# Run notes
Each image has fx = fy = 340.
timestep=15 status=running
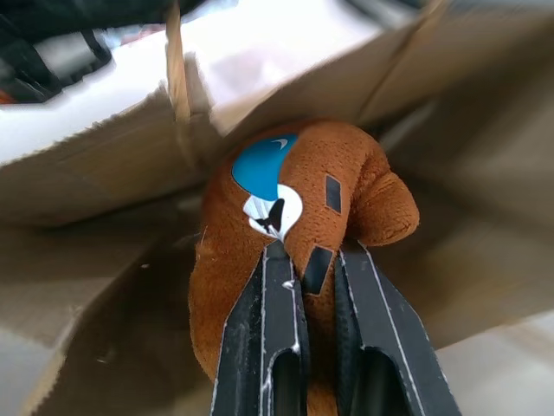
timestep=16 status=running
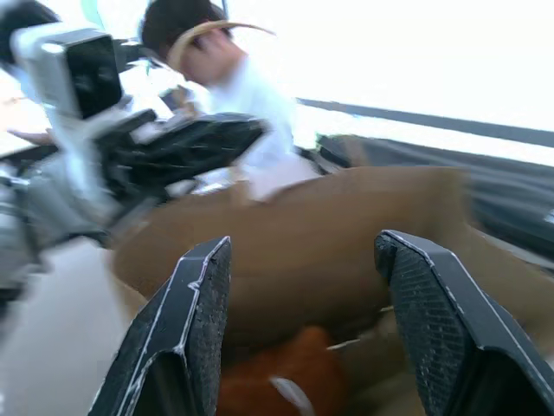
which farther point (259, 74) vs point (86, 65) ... point (259, 74)
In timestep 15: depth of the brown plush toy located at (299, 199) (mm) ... 80
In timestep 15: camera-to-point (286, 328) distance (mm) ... 60
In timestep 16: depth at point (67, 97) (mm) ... 183
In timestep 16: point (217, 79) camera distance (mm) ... 872
